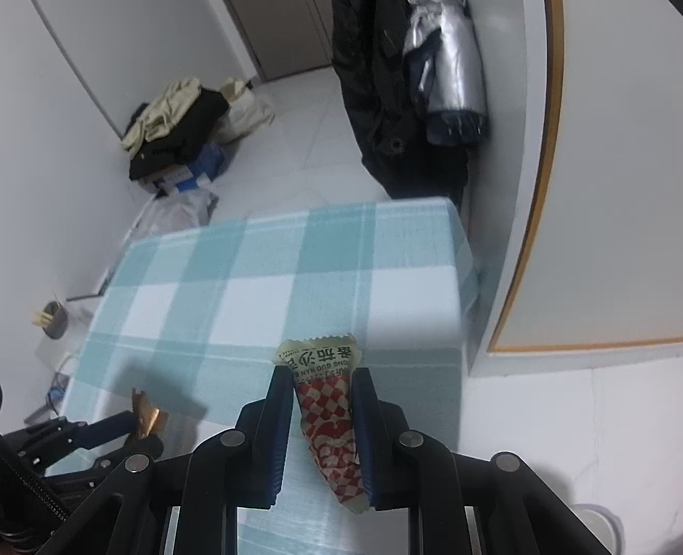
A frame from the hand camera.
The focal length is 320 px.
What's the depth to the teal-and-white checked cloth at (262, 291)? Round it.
28 cm.
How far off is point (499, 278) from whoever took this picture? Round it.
33 cm.
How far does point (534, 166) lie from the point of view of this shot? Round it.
20 cm.
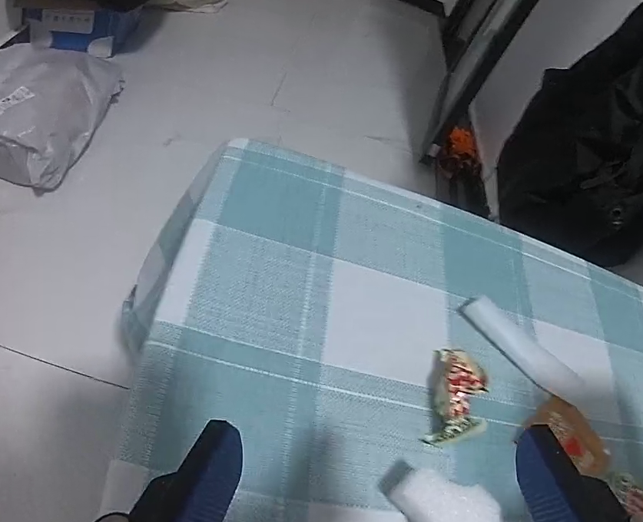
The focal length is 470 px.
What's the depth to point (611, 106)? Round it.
42 cm.
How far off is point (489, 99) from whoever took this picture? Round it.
116 cm.
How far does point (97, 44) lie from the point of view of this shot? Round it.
103 cm.
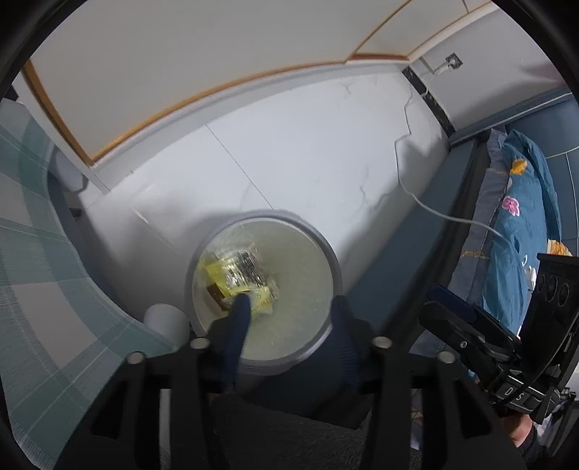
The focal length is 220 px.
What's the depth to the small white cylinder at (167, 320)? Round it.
28 cm.
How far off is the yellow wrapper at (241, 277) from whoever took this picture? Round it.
42 cm.
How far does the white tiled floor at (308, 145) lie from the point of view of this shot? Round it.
58 cm.
